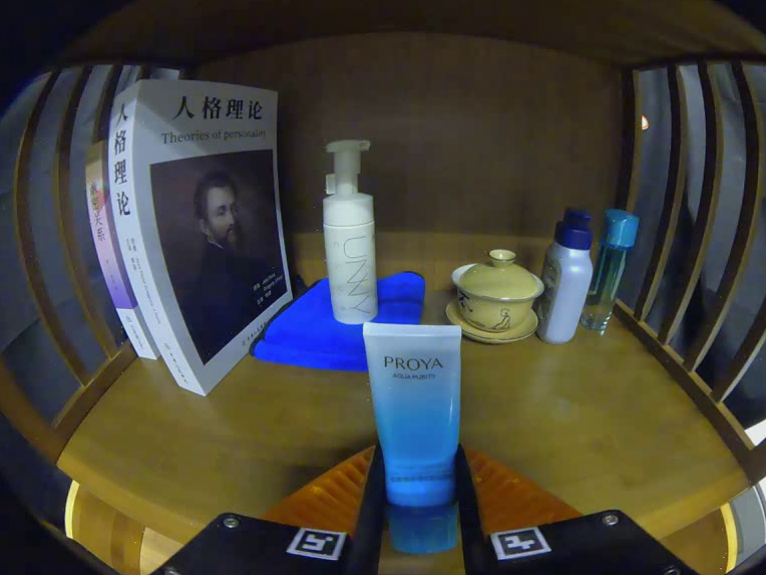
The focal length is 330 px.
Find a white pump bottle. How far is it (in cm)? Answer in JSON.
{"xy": [350, 243], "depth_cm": 24.8}
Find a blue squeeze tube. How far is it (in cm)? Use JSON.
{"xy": [415, 417], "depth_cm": 12.2}
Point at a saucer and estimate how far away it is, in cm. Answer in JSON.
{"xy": [492, 336], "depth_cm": 27.3}
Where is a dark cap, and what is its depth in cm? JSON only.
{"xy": [575, 233], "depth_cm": 23.7}
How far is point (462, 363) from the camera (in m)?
0.264
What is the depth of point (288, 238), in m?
0.346
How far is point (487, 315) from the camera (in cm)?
26.6
